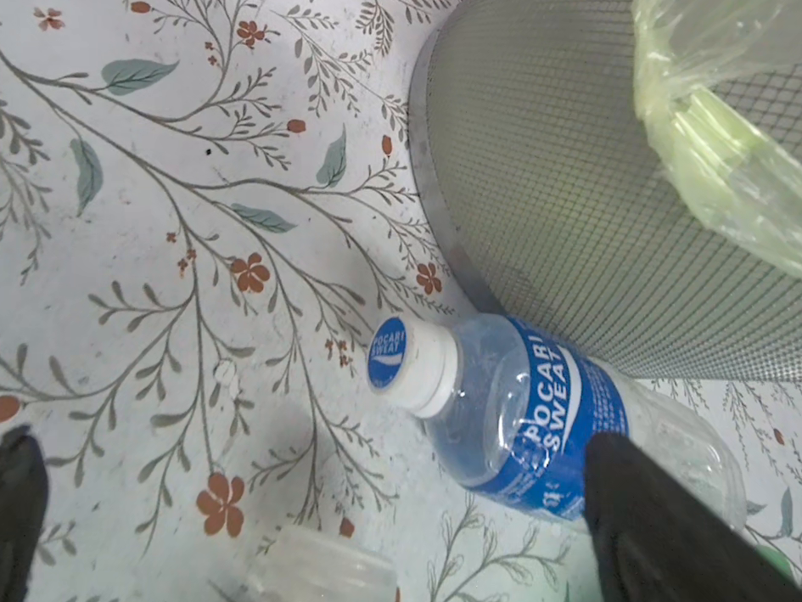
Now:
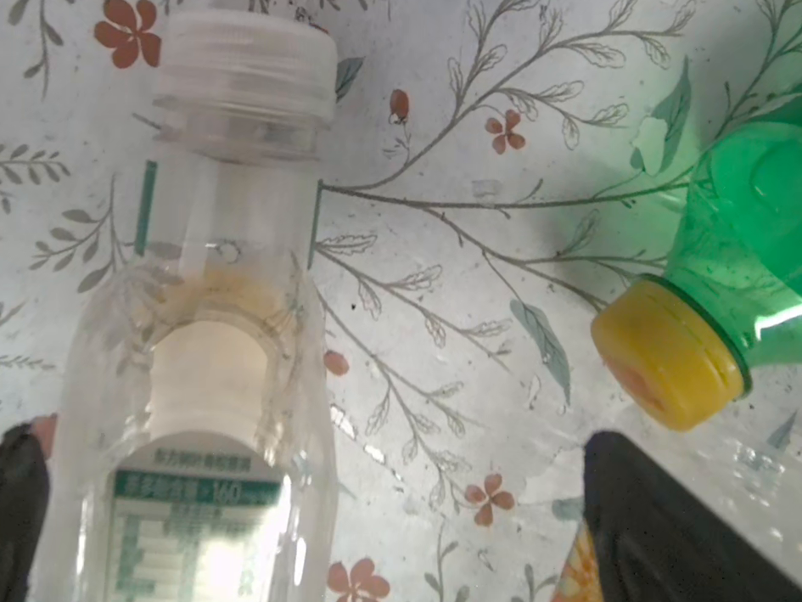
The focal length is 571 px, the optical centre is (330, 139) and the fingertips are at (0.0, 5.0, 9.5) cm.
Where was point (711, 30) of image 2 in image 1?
[580, 563]
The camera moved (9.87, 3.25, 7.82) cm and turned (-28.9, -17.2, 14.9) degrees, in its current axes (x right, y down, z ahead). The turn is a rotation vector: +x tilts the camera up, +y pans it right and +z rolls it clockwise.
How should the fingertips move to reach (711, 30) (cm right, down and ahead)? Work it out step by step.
Same point in image 1: (580, 563)
Lens distortion: small, but non-square pixels can throw off triangulation
Estimated depth ≈ 16.9 cm
Right of the camera ≈ 11.4 cm
Down from the camera ≈ -3.0 cm
From the fingertips = (right, down, depth) - fingertips = (11.4, -3.0, 16.9) - (0.0, 5.0, 9.5) = (11.4, -8.0, 7.4) cm
Between the fingers? no
